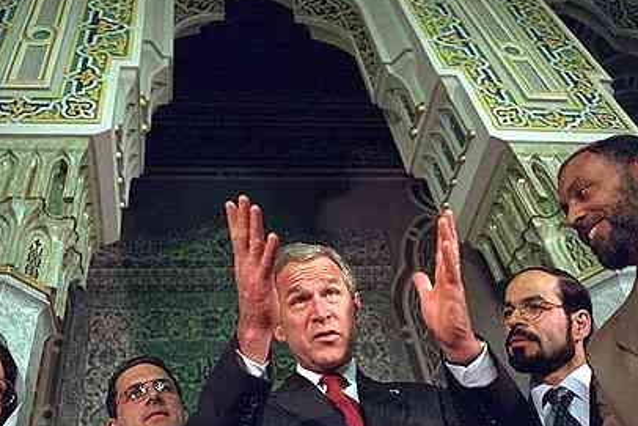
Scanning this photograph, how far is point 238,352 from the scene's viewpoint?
1.06 metres

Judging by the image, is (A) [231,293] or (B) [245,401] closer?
(B) [245,401]

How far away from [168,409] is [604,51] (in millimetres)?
3607

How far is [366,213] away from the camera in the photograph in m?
4.39

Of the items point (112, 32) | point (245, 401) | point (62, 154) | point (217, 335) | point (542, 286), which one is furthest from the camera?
point (217, 335)

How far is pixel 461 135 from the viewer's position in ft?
8.91

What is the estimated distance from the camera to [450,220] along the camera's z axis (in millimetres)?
1236

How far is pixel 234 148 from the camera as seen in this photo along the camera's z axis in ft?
15.1

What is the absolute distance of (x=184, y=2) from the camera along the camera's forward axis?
3.35m

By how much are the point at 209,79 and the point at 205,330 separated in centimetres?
179

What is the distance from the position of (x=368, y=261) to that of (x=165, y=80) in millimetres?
1603

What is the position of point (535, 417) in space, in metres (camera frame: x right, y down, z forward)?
(0.31, 0.30, 1.17)

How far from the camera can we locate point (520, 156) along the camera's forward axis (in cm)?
249

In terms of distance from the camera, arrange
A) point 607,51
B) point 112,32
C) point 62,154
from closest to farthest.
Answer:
point 62,154
point 112,32
point 607,51

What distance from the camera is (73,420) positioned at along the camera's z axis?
3.26 m

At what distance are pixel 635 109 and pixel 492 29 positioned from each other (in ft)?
5.87

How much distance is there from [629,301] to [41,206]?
1.59m

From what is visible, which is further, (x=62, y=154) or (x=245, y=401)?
(x=62, y=154)

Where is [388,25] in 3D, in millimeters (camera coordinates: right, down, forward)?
(283, -758, 3169)

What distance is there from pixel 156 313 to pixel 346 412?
270 centimetres

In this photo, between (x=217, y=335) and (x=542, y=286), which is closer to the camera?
(x=542, y=286)

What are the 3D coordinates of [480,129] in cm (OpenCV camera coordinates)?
(53, -27, 260)

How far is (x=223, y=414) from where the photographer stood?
1036mm
